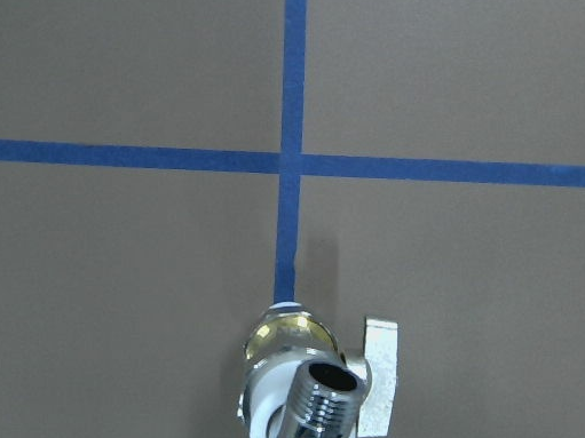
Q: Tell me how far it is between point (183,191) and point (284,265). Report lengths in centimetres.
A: They're about 6.0cm apart.
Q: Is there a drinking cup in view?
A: No
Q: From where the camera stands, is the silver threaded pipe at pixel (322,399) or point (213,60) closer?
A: It looks like the silver threaded pipe at pixel (322,399) is nearer.
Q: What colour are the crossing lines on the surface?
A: Blue
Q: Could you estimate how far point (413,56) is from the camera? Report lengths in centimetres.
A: Somewhere near 24.8cm.
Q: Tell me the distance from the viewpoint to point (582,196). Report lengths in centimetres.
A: Somewhere near 25.7cm.
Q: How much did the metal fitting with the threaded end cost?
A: Can't tell from the photo
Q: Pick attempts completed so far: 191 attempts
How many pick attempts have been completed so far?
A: 191 attempts
